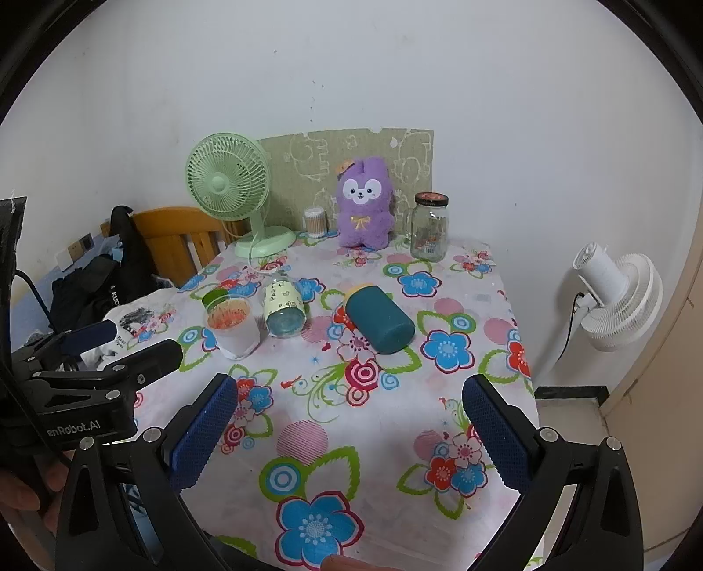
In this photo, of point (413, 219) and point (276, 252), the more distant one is point (276, 252).
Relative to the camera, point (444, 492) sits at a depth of 208 mm.
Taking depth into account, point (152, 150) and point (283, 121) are 565 mm apart.
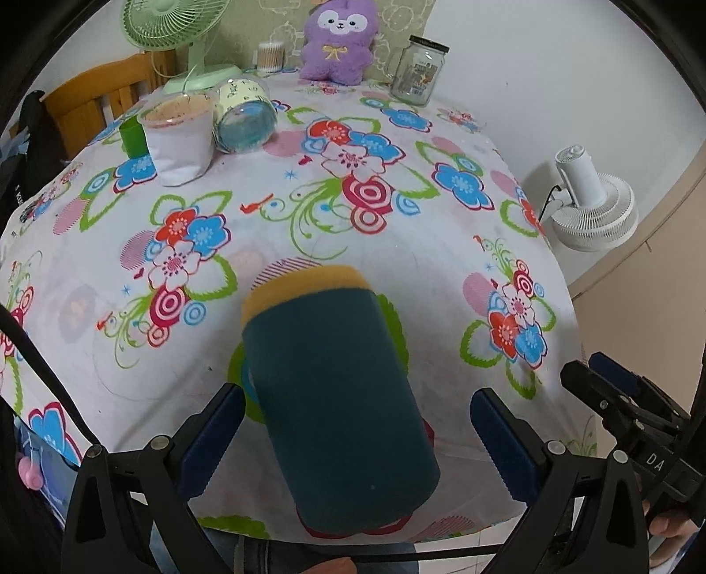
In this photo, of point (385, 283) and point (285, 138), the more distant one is point (285, 138).
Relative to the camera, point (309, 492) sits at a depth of 80 mm.
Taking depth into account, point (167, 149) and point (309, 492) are 255 mm apart.
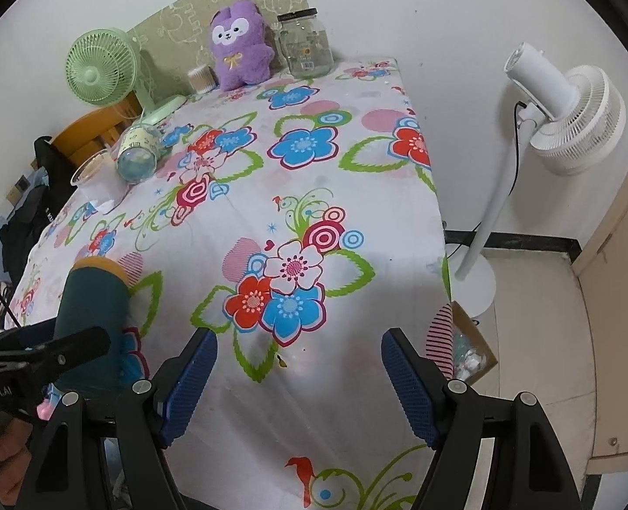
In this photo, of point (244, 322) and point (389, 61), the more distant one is point (389, 61).
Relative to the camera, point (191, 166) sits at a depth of 309 mm.
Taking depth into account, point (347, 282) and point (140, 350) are 164 mm apart.
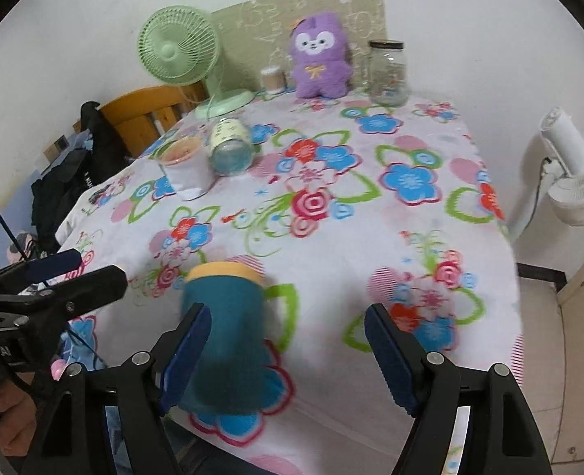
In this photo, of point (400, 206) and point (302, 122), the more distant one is point (302, 122).
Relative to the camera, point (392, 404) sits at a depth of 140 mm.
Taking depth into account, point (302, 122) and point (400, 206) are 273 mm apart.
